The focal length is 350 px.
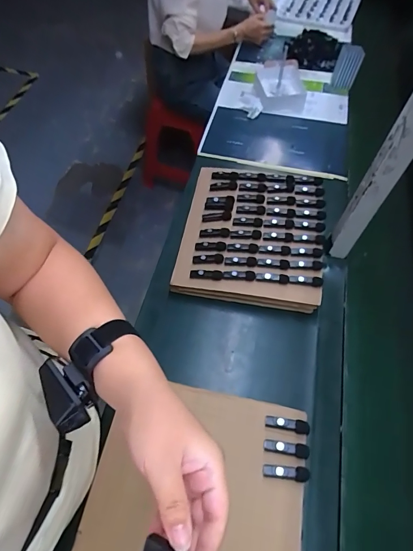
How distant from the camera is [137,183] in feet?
6.530

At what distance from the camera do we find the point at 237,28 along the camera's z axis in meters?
1.242

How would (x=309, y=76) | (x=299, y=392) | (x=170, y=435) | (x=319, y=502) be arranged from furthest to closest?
(x=309, y=76)
(x=299, y=392)
(x=319, y=502)
(x=170, y=435)

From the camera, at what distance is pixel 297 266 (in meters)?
0.722

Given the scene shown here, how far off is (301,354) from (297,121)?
28.65 inches

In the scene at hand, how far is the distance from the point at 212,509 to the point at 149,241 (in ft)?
5.444

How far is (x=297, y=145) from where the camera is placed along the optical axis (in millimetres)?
1033

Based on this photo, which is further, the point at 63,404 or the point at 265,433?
the point at 265,433

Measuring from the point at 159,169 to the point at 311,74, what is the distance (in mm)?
926

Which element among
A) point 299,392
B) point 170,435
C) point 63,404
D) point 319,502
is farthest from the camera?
point 299,392

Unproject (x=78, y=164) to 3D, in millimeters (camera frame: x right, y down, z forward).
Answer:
(-725, -628, 2002)

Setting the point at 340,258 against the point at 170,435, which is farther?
the point at 340,258

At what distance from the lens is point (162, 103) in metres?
1.532

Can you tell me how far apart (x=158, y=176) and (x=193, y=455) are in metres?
1.807

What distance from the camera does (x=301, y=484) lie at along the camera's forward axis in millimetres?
502

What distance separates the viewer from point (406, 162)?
551mm

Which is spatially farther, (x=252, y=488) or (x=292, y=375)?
(x=292, y=375)

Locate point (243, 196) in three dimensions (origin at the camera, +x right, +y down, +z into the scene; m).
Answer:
(0.087, -0.187, 0.830)

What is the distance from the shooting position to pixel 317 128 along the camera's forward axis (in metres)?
1.065

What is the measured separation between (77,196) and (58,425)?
1.795m

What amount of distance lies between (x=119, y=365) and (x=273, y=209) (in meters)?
0.591

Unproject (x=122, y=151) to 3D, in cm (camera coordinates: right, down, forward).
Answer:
(-49.6, -72.9, 208.0)

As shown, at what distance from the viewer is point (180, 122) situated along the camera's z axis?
5.037 feet
